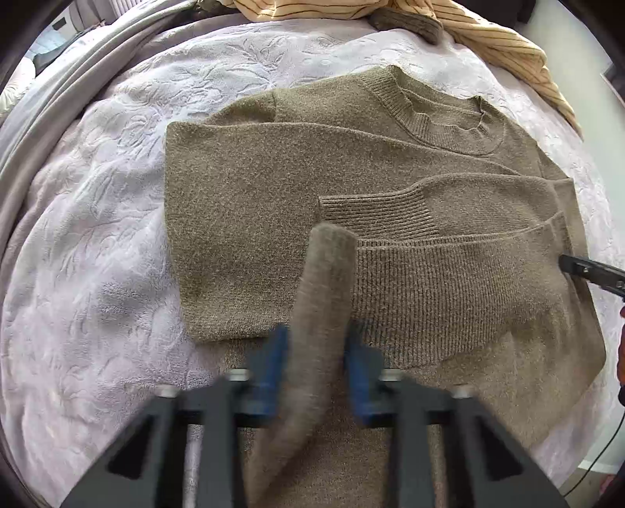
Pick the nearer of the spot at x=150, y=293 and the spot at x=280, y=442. spot at x=280, y=442
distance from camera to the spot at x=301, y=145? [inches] 6.2
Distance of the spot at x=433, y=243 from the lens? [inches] 5.5
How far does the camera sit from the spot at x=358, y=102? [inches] 6.8
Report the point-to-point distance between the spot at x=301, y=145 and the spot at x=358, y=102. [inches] 2.9
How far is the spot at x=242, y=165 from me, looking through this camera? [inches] 6.1
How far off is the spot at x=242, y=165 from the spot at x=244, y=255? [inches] 2.6
